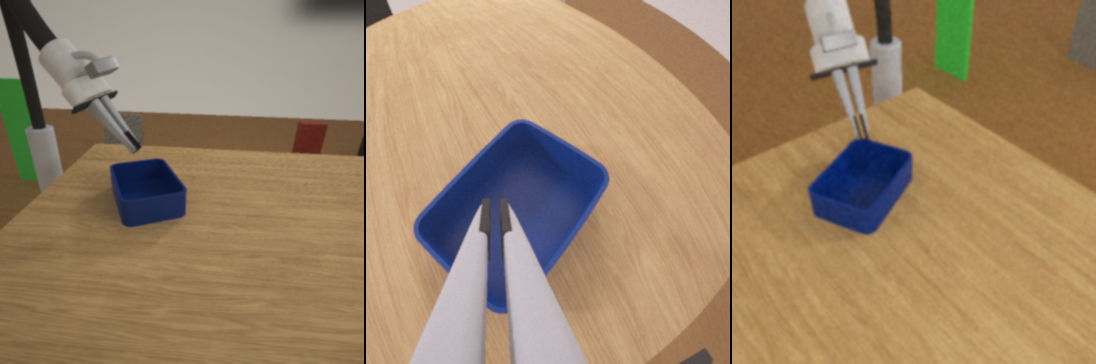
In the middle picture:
**what is distance between the bin at (533, 191) and point (434, 282)
(in centimeters) Roughly is fine.**
That's roughly 16 centimetres.

**i need the depth for point (368, 355)
(in centimeters) Roughly is fine.**
It's 14 centimetres away.

**Estimate the real-world distance between point (707, 127) and point (461, 164). (in centimeters) Roughly is fine.**
Approximately 45 centimetres.

**In the actual world, point (640, 224) is how far from point (368, 355), in centimeters? Roughly is fine.**
About 37 centimetres.

**Depth-wise, which is further back, the bin at (533, 191) or point (514, 91)?**
Farther: point (514, 91)

